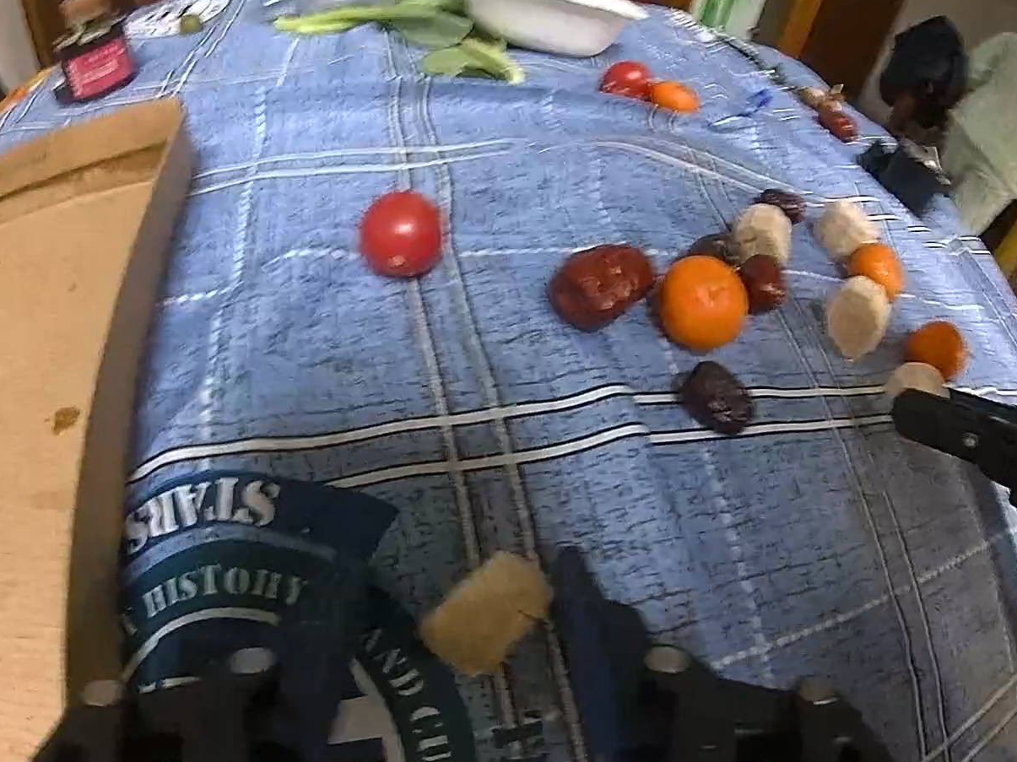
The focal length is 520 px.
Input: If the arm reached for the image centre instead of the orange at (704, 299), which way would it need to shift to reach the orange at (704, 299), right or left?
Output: right
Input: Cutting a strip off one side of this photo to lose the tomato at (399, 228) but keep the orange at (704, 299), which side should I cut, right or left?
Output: left
